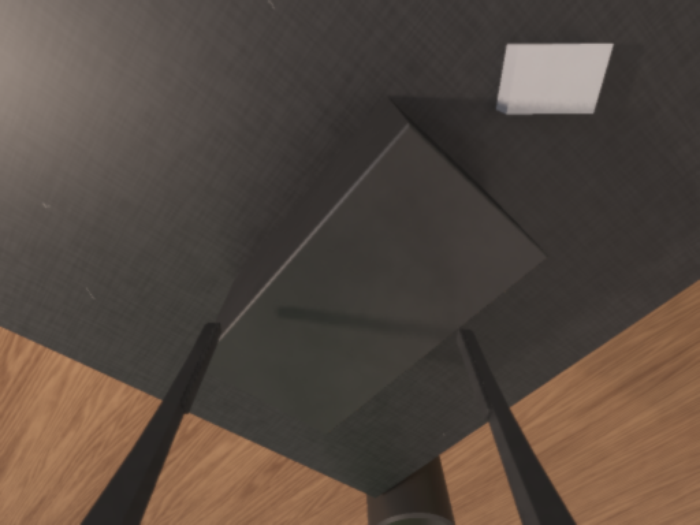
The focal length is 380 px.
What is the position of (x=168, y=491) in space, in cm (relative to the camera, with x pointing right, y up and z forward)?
(-76.5, -96.7, 162.0)

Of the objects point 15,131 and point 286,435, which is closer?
point 15,131

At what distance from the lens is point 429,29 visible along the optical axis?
0.184 m

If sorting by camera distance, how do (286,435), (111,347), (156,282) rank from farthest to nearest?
(286,435), (111,347), (156,282)

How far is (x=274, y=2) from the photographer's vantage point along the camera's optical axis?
0.178m

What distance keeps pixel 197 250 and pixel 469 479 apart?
1.752m

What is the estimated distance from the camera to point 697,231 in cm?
24.1

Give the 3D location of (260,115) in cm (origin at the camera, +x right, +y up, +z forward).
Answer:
(-4.7, 7.8, 20.3)

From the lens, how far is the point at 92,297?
10.17 inches

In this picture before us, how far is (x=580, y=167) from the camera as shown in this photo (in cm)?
21.9

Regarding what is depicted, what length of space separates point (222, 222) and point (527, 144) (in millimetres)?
181

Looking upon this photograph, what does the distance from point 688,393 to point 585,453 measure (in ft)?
1.412

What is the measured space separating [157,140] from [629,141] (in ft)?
0.850

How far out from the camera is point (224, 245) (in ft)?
0.789

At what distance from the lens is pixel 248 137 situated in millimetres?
208

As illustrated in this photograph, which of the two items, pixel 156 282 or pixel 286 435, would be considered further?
pixel 286 435

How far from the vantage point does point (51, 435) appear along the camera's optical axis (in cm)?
142.8
